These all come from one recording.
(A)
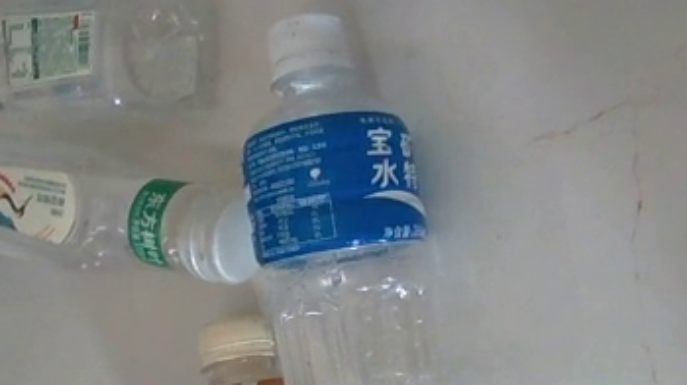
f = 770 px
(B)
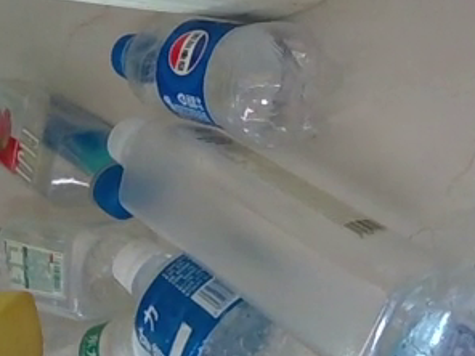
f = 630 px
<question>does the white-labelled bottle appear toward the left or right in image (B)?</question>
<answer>right</answer>
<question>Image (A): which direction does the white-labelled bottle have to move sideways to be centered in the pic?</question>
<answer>right</answer>
